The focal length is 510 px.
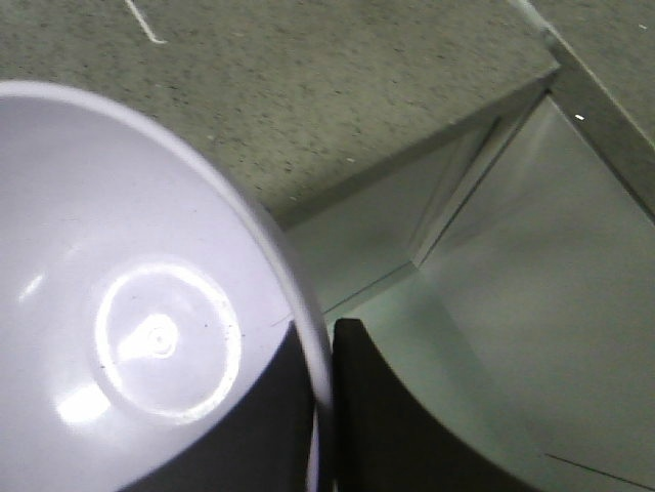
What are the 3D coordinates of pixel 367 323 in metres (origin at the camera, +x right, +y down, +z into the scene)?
(0.087, 0.201, 1.088)

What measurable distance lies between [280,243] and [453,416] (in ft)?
3.392

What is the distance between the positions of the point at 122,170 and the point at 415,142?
22.1 centimetres

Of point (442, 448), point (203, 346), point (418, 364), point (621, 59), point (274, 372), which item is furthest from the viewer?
point (418, 364)

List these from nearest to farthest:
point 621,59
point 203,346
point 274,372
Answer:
point 274,372
point 203,346
point 621,59

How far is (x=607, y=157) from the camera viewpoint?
0.363 meters

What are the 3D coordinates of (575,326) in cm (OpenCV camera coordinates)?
(27.0, 10.5, 55.6)

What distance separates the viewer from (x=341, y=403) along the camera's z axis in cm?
9.0

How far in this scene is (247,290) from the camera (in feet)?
0.473

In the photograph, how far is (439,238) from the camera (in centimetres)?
82.3

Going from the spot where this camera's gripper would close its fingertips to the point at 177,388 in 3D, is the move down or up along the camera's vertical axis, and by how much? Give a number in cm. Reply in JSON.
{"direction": "down", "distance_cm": 1.9}

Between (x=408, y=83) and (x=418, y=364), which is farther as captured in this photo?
(x=418, y=364)

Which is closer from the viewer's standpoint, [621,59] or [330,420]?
[330,420]

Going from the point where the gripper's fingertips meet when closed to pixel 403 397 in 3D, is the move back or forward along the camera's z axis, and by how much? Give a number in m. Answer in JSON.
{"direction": "back", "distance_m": 0.037}

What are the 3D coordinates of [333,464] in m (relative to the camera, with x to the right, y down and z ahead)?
(0.001, 0.044, 0.095)

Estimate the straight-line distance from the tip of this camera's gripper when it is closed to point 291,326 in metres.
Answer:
0.014

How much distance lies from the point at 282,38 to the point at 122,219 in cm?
24.2

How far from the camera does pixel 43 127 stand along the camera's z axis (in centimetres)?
13.0

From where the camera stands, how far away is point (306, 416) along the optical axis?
0.078 meters

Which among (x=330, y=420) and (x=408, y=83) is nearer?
(x=330, y=420)

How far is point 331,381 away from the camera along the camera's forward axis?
96 mm

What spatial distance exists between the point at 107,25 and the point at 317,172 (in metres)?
0.190

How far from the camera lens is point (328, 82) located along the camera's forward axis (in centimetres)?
34.1

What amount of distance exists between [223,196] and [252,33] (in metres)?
0.289

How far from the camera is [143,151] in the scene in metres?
0.133

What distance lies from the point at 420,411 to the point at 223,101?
29.5cm

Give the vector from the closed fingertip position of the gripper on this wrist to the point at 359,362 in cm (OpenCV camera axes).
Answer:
(0.6, -0.5, -2.6)
